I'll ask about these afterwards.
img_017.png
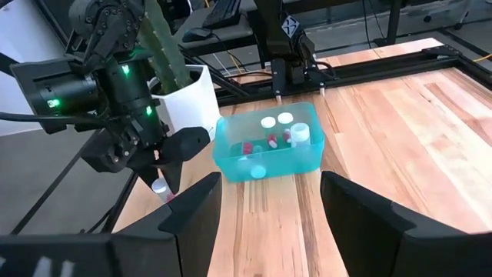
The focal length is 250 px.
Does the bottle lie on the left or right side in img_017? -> left
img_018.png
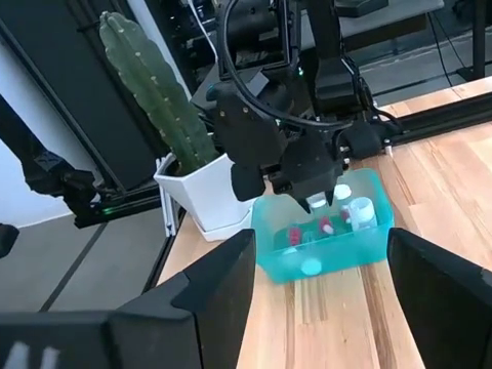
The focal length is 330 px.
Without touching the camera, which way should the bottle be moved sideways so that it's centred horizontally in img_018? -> left
